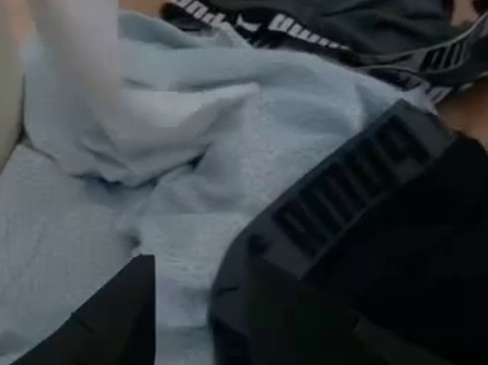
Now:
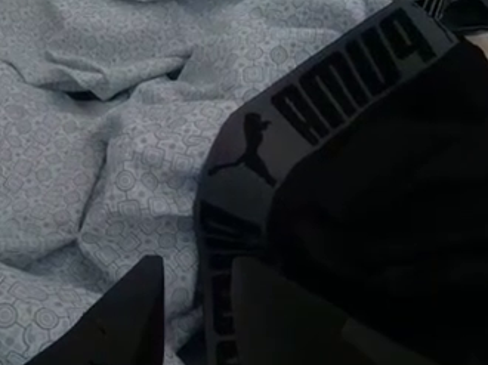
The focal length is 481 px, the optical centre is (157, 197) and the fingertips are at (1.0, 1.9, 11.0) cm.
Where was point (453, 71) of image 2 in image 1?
[448, 173]
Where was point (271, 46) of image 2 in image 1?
[275, 155]
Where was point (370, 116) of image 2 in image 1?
[368, 219]
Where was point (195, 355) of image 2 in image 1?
out of view
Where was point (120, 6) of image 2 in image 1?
[143, 98]
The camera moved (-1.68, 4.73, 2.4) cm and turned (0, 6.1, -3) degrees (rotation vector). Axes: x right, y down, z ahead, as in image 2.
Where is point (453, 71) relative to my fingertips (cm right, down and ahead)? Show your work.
Same point in image 1: (448, 173)
Lens distortion: small
Without the rotation = (448, 173) rotated by (0, -6.1, 3) degrees = (383, 187)
Disparity in y = 187 − 71 = 116 px
Pixels from centre = 187 − 197 = -10 px
Depth = (focal length × move down − pixels from centre × move ahead) / disparity = (481 × 4.73 − (-10) × 2.4) / 116 = (2275.13 − (-24)) / 116 = 2299.13 / 116 = 19.8 cm
Right of the camera = (x − centre x) × depth / focal length = (453 − 157) × 19.8 / 481 = 12.2 cm
Down from the camera = (y − centre y) × depth / focal length = (71 − 197) × 19.8 / 481 = -5.2 cm
From the fingertips = (right, down, depth) − fingertips = (12.2, -5.2, 19.8) − (1.0, 1.9, 11.0) = (11.2, -7.1, 8.8) cm
Would the fingertips close on that exact spot? no
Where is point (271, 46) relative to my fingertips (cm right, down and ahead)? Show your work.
Same point in image 1: (275, 155)
Lens distortion: small
Without the rotation = (275, 155) rotated by (0, -6.1, 3) degrees = (224, 161)
Disparity in y = 161 − 46 = 115 px
Pixels from centre = 161 − 197 = -36 px
Depth = (focal length × move down − pixels from centre × move ahead) / disparity = (481 × 4.73 − (-36) × 2.4) / 115 = (2275.13 − (-86.4)) / 115 = 2361.53 / 115 = 20.5 cm
Right of the camera = (x − centre x) × depth / focal length = (271 − 157) × 20.5 / 481 = 4.9 cm
Down from the camera = (y − centre y) × depth / focal length = (46 − 197) × 20.5 / 481 = -6.4 cm
From the fingertips = (right, down, depth) − fingertips = (4.9, -6.4, 20.5) − (1.0, 1.9, 11.0) = (3.9, -8.3, 9.5) cm
Would the fingertips close on that exact spot? no
